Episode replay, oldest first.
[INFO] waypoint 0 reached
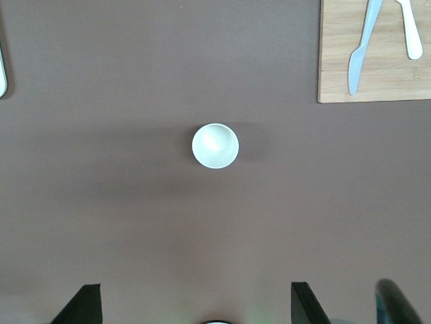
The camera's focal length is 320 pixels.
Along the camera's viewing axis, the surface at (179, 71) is 23 inches out.
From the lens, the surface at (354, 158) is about 24 inches away.
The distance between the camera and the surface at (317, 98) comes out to 23 inches.
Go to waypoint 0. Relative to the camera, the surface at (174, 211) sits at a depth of 25 inches.
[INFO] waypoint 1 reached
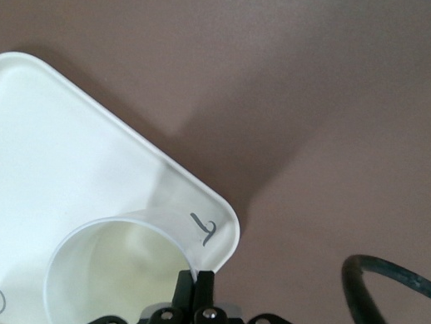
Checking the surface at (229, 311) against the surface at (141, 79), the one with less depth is the surface at (141, 79).
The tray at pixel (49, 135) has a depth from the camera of 9 inches.
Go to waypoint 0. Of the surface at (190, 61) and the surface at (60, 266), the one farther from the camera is the surface at (60, 266).
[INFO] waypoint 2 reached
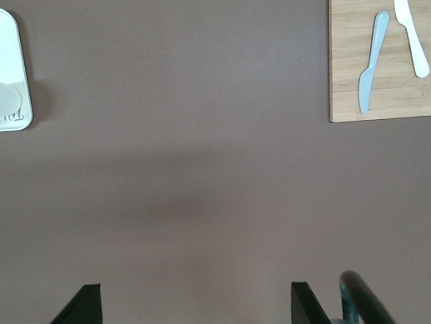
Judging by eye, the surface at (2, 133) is 25 inches from the camera.
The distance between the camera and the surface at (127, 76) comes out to 24 inches.
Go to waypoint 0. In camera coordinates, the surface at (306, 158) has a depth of 24 inches.
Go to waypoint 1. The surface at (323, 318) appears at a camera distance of 10 inches.
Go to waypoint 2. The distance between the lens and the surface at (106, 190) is 25 inches.
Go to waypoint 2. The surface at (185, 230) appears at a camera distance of 26 inches.
